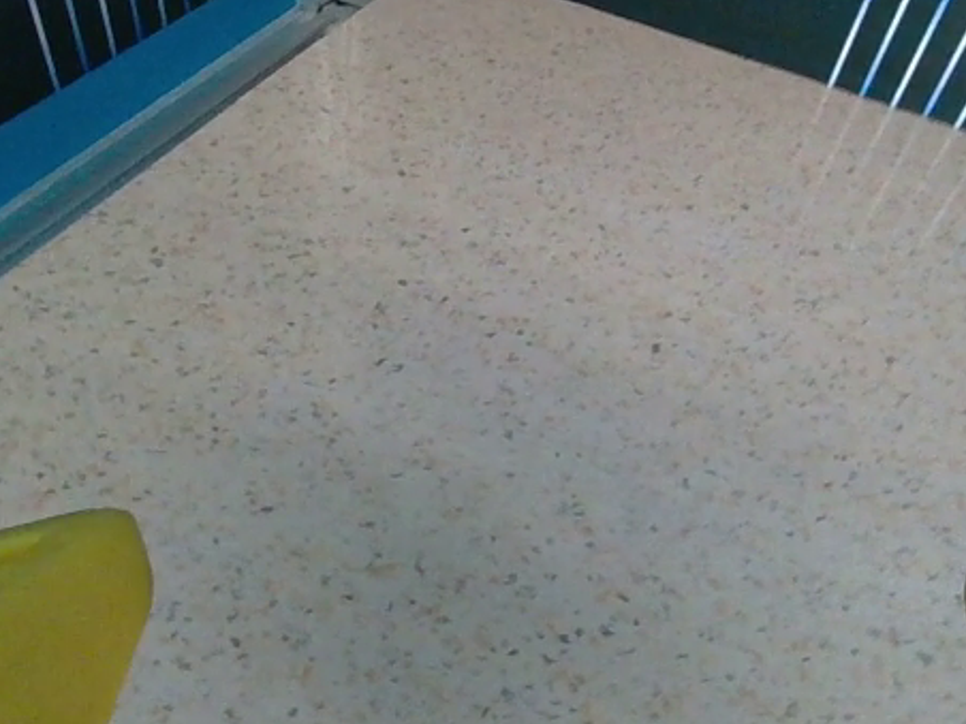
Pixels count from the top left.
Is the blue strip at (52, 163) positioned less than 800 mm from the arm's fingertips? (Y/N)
Y

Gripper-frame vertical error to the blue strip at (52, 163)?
57 mm down

